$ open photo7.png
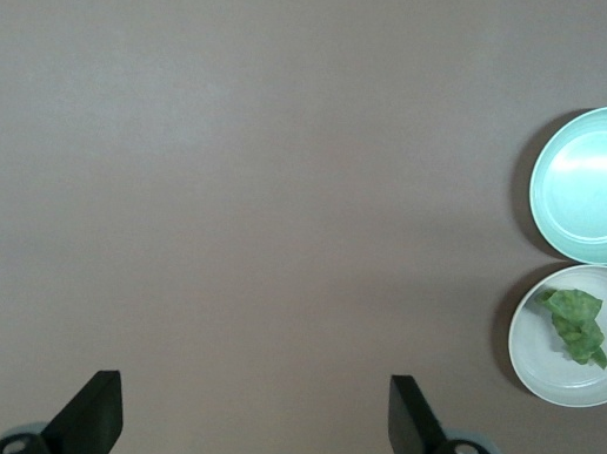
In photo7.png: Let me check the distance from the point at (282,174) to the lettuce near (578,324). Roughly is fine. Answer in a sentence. The direct distance between the point at (282,174) and the lettuce near (578,324) works out to 42 centimetres.
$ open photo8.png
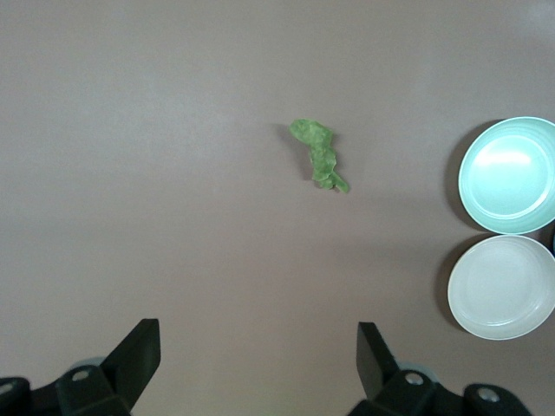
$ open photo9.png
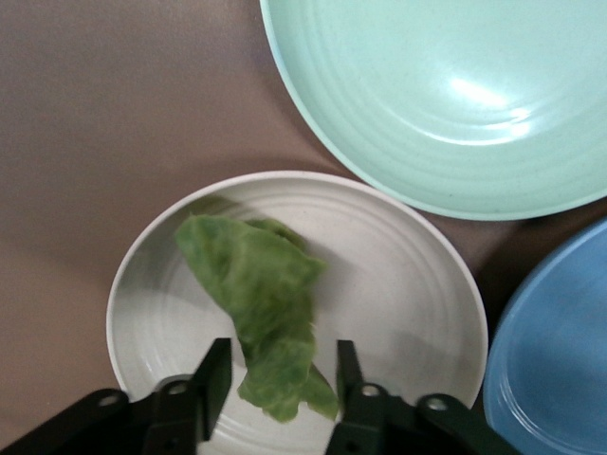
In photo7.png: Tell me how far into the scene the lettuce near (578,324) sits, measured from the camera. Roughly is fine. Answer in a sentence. The lettuce near (578,324) is at a depth of 58 centimetres.
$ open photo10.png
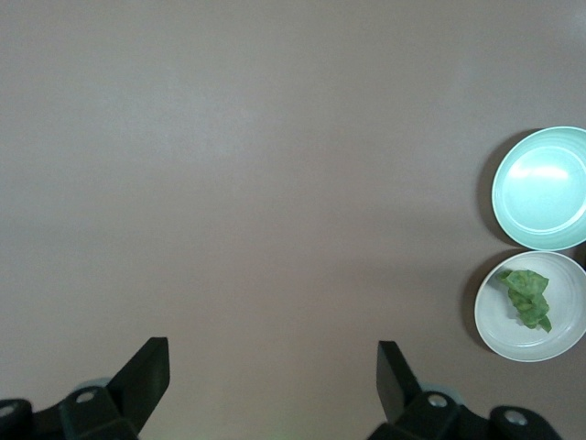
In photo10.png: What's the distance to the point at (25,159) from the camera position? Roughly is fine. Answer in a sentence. The camera sees the point at (25,159) at a depth of 60 centimetres.
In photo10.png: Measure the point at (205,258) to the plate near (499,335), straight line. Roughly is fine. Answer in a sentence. The direct distance between the point at (205,258) and the plate near (499,335) works out to 53 centimetres.
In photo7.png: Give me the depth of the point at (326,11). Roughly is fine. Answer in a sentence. The point at (326,11) appears at a camera distance of 56 centimetres.
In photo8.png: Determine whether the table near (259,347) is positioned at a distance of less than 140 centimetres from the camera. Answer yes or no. Yes
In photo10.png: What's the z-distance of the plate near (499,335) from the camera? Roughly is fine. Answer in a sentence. In camera coordinates, the plate near (499,335) has a depth of 62 centimetres.
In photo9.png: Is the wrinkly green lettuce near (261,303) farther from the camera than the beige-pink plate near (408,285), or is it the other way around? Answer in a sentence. Depth comparison of the wrinkly green lettuce near (261,303) and the beige-pink plate near (408,285): the farther is the beige-pink plate.
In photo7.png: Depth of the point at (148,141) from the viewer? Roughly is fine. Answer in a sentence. The z-distance from the camera to the point at (148,141) is 58 centimetres.
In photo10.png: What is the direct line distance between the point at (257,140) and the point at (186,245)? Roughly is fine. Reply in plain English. Straight-line distance, the point at (257,140) to the point at (186,245): 22 centimetres.
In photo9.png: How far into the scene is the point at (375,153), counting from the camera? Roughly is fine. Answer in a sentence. From where the picture was taken, the point at (375,153) is about 16 centimetres away.
